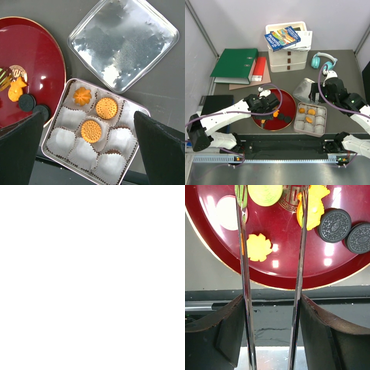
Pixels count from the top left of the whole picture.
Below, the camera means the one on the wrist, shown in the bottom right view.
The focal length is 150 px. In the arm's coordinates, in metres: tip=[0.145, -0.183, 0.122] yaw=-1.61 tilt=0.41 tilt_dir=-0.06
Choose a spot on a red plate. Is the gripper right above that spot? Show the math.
Red plate: pixel (292, 268)
Going straight down, the gripper lands at: (271, 259)
Error right in the picture ≈ 0.035 m
Error up in the picture ≈ -0.016 m
Picture right, in the arm's axes = (cos(yaw), sin(yaw)) = (cos(-1.61), sin(-1.61)) = (-0.039, -0.999)
Picture up, in the arm's axes = (-sin(yaw), cos(yaw)) = (0.999, -0.039)
Move = error right × picture right + error up × picture up = 0.035 × (-0.039, -0.999) + (-0.016) × (0.999, -0.039) = (-0.017, -0.034) m
Target = tip + move = (0.145, -0.183) + (-0.017, -0.034) = (0.128, -0.217) m
Length of the move = √((-0.017)² + (-0.034)²) = 0.038 m
Lined up (within 0.02 m)? 0.038 ≥ 0.02, so no
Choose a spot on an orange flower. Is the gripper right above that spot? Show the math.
Orange flower: pixel (258, 246)
Going straight down, the gripper lands at: (271, 259)
Error right in the picture ≈ -0.020 m
Error up in the picture ≈ 0.026 m
Picture right, in the arm's axes = (cos(yaw), sin(yaw)) = (cos(-1.61), sin(-1.61)) = (-0.039, -0.999)
Picture up, in the arm's axes = (-sin(yaw), cos(yaw)) = (0.999, -0.039)
Move = error right × picture right + error up × picture up = -0.020 × (-0.039, -0.999) + 0.026 × (0.999, -0.039) = (0.027, 0.019) m
Target = tip + move = (0.145, -0.183) + (0.027, 0.019) = (0.172, -0.164) m
Length of the move = √(0.027² + 0.019²) = 0.033 m
Lined up (within 0.02 m)? 0.033 ≥ 0.02, so no
